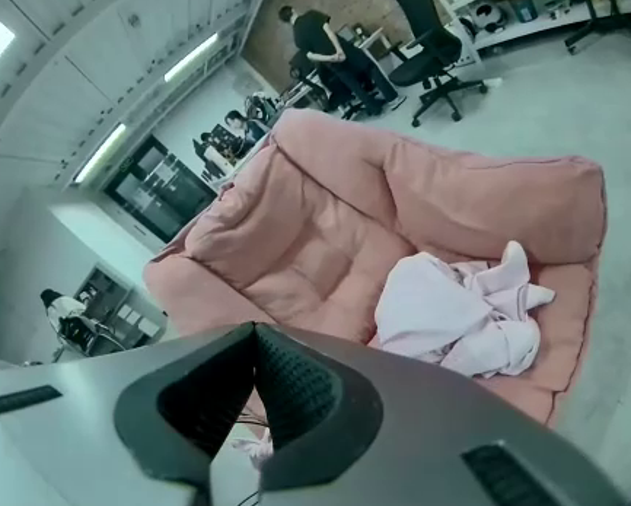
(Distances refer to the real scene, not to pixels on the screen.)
Euclidean the spot at pixel (222, 37)–the spot at pixel (373, 54): 298 cm
farther from camera (the spot at pixel (373, 54) vs the spot at pixel (289, 153)): The spot at pixel (373, 54)
real distance the spot at pixel (270, 149) to the spot at pixel (289, 153): 5 cm
the spot at pixel (341, 89) → the spot at pixel (153, 312) length: 416 cm
farther of the spot at pixel (268, 121) and the spot at pixel (270, 149): The spot at pixel (268, 121)
the spot at pixel (341, 89) depth: 261 cm
the spot at pixel (153, 312) depth (from camera): 260 cm
